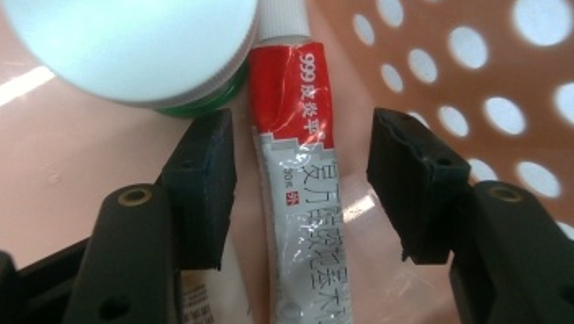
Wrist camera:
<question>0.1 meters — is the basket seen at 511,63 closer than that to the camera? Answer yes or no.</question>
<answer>Yes</answer>
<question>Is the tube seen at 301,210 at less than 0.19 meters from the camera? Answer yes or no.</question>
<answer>Yes</answer>
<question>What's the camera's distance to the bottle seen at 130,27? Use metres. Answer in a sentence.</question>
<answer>Relative to the camera, the bottle seen at 130,27 sits at a depth of 0.056 meters.</answer>
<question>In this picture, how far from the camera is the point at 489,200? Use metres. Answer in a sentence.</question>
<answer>The distance between the lens and the point at 489,200 is 0.061 meters.</answer>
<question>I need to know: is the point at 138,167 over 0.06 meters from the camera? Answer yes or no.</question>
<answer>Yes</answer>
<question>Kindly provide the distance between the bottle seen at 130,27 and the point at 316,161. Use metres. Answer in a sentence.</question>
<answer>Going straight from the bottle seen at 130,27 to the point at 316,161 covers 0.059 meters.</answer>
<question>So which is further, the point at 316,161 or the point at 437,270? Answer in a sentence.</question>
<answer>In terms of distance to the camera, between the point at 316,161 and the point at 437,270 the larger belongs to the point at 437,270.</answer>
